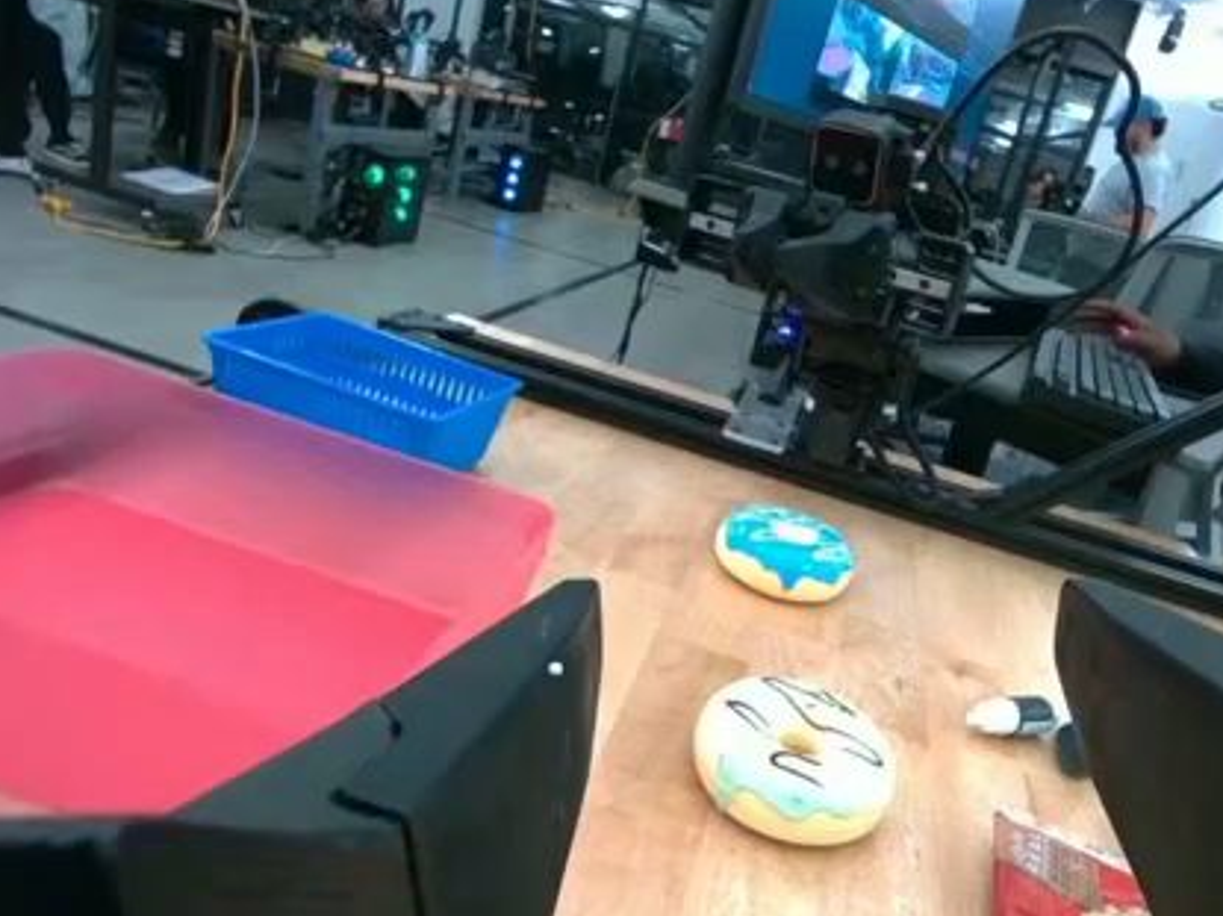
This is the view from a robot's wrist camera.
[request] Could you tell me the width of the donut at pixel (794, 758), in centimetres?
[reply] Around 7.8 cm.
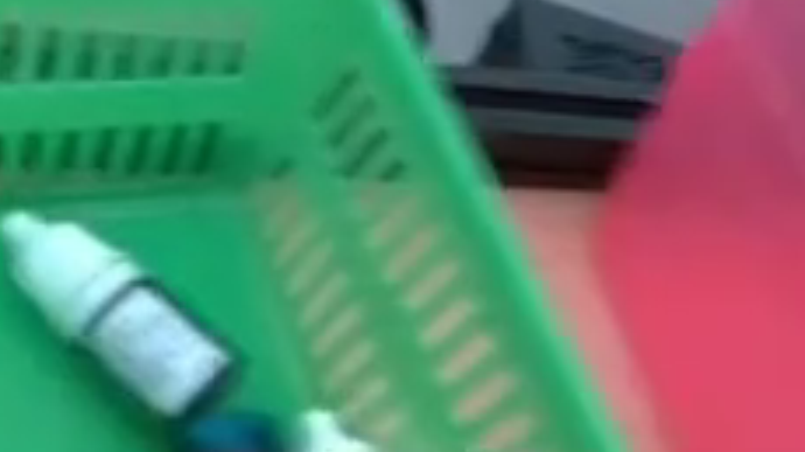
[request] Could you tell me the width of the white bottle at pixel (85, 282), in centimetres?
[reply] Around 1.6 cm.
